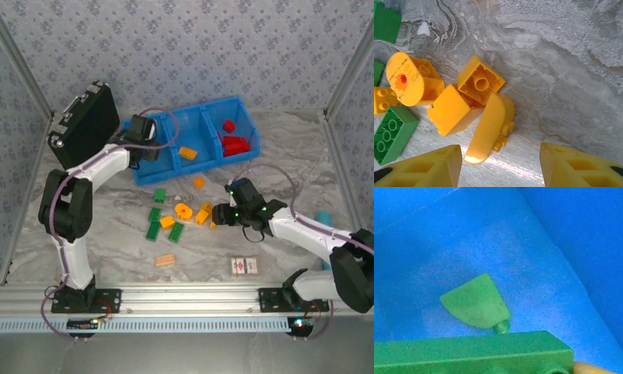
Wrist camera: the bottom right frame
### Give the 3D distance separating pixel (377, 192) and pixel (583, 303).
14.7 centimetres

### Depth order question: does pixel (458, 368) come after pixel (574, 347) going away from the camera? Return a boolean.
false

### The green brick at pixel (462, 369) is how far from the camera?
8.0 centimetres

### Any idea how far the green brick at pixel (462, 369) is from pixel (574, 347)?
12.4 centimetres

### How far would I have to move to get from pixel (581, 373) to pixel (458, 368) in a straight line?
3.4 centimetres

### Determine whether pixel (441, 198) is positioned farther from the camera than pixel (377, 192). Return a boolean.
true

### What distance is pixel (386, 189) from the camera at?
17.5 centimetres

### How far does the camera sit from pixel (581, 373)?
8.6 centimetres

